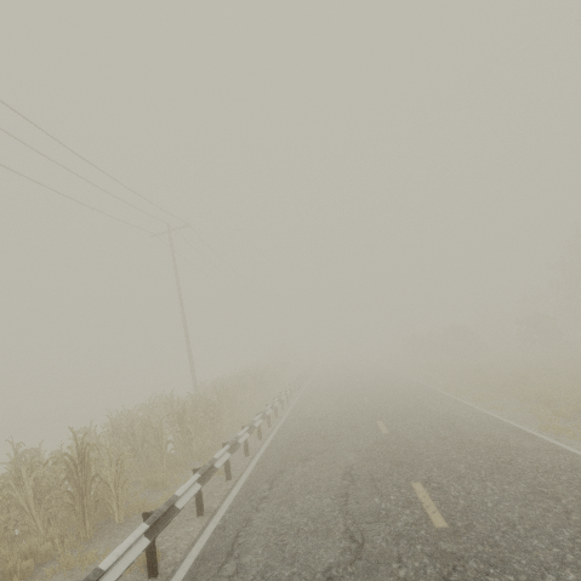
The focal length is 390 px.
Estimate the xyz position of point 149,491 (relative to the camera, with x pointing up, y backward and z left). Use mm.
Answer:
(-4937, -8847, 3414)

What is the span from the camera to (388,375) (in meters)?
28.5

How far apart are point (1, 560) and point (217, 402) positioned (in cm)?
887

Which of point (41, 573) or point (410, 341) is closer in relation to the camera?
point (41, 573)

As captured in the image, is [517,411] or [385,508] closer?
[385,508]

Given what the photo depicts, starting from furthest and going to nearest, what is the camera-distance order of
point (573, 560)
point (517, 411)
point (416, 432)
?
point (517, 411) > point (416, 432) > point (573, 560)

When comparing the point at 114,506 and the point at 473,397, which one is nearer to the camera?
the point at 114,506

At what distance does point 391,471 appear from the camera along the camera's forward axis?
306 inches

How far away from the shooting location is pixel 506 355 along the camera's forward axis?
31680 mm

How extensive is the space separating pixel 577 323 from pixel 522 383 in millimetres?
30296

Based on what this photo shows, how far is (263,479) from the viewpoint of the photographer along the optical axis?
8.31 meters

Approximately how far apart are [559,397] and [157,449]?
14.3 m

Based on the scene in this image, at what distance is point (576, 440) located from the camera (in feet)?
30.9

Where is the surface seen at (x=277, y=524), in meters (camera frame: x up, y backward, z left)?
(-3.85, -5.97, 0.22)

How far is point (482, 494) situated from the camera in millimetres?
6252

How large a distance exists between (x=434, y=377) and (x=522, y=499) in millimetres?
20812

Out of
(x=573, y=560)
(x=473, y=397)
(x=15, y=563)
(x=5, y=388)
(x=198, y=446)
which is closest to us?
(x=573, y=560)

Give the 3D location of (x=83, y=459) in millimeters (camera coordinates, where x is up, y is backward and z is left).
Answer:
(-3194, -6828, 3876)

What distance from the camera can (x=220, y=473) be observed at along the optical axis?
31.0 ft

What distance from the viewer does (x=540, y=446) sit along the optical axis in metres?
8.65
